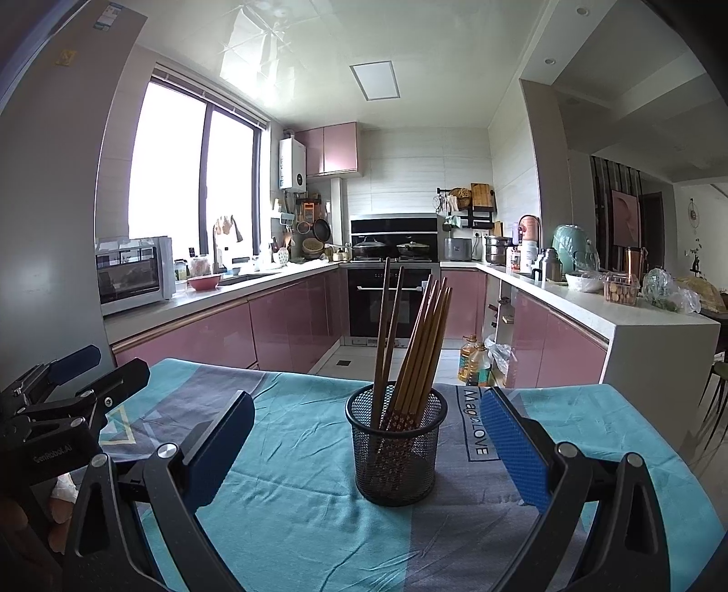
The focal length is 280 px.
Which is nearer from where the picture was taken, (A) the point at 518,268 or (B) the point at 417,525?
(B) the point at 417,525

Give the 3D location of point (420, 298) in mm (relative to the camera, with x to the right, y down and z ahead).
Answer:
(457, -141, 2319)

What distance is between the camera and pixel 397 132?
8.017 ft

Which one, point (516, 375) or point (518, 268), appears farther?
point (518, 268)

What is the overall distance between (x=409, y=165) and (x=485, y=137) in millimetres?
887

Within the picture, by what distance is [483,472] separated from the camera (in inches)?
9.19

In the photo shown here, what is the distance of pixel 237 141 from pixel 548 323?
242.4 cm

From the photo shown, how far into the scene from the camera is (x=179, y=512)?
0.039 m

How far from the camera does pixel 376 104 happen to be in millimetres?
1918

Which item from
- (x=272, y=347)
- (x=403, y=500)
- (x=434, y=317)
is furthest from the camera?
(x=272, y=347)

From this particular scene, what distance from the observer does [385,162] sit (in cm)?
256.3

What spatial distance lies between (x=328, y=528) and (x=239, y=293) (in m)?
1.060

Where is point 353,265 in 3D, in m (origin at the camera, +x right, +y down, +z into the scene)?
(-0.106, -0.432, 2.370)

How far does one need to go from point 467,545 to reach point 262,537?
16.6 centimetres

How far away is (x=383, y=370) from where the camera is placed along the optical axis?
10.20 inches

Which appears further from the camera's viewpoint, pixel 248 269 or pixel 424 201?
pixel 424 201

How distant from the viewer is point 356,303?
244.9 centimetres

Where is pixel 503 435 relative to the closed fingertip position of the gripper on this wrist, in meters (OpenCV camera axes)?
(0.051, 0.009, -0.040)

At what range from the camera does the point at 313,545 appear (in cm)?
16.4

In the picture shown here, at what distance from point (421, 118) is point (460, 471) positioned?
112.73 inches

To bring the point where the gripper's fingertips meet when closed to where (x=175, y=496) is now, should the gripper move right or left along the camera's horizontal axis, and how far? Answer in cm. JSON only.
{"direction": "left", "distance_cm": 4.6}

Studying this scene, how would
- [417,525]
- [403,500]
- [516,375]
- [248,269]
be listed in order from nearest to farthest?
[417,525] < [403,500] < [516,375] < [248,269]

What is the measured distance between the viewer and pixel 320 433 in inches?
12.54

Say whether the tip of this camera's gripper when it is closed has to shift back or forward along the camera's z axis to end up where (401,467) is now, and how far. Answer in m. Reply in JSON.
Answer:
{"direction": "forward", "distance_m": 0.069}

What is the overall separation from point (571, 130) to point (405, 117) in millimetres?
1670

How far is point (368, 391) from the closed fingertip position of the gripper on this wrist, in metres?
0.128

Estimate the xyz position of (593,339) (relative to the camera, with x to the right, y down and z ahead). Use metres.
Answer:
(0.556, 0.059, 0.515)
